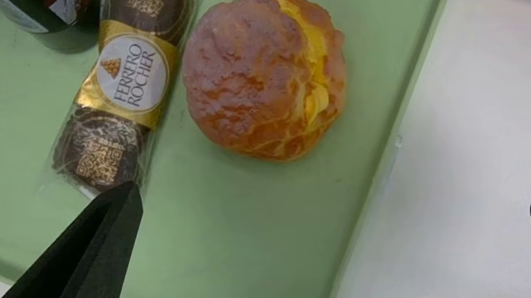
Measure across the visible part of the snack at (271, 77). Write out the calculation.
True span ≈ 7.2 cm
Endpoints: (182, 77), (345, 77)
Span in pixels = 345 − 182 = 163 px
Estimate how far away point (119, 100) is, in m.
0.241
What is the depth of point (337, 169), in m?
0.256
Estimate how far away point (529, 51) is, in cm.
25.2
